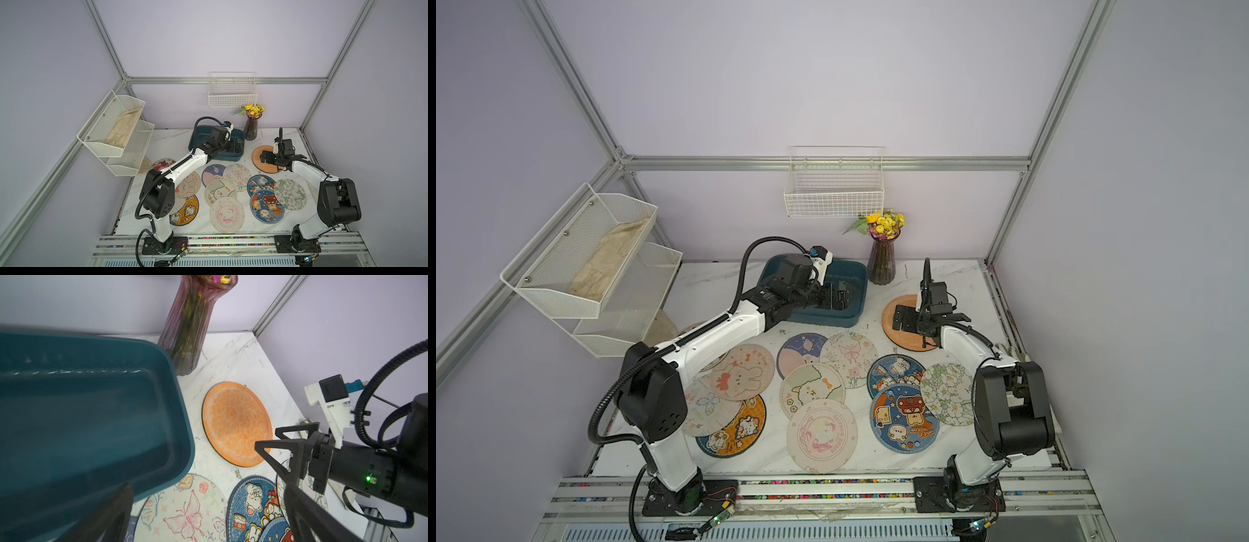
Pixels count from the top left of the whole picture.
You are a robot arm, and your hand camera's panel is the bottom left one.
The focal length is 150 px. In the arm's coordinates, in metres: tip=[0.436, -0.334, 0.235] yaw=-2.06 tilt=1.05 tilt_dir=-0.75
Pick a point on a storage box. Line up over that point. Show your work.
Storage box: at (92, 413)
Going straight down, the gripper lands at: (162, 496)
Gap right in the picture ≈ -0.137 m
Gap up in the picture ≈ 0.117 m
Picture right, in the arm's axes = (cos(yaw), sin(yaw)) = (cos(-2.06), sin(-2.06)) = (-0.470, -0.883)
Picture up, in the arm's axes = (-sin(yaw), cos(yaw)) = (0.883, -0.470)
Move = gap right × picture right + gap up × picture up = -0.137 × (-0.470, -0.883) + 0.117 × (0.883, -0.470) = (0.168, 0.066) m
New position = tip + move = (0.436, -0.334) + (0.168, 0.066) = (0.604, -0.268) m
Length of the move = √(0.168² + 0.066²) = 0.180 m
Lined up before moving (within 0.02 m)? 0.180 ≥ 0.02, so no
